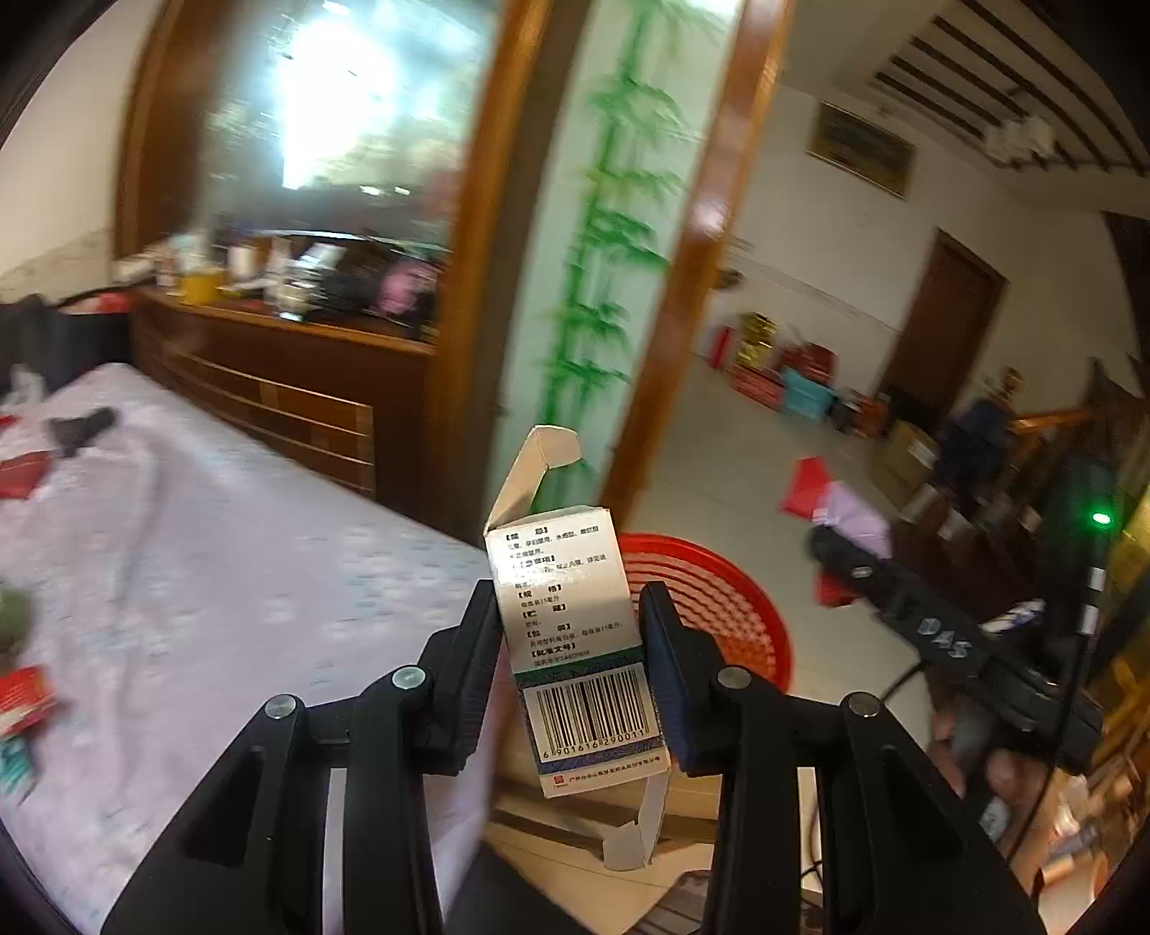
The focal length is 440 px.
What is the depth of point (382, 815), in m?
0.04
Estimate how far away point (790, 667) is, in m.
0.30
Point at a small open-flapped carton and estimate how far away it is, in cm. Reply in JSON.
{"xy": [576, 634], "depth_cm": 10.6}
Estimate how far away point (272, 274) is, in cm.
52.5
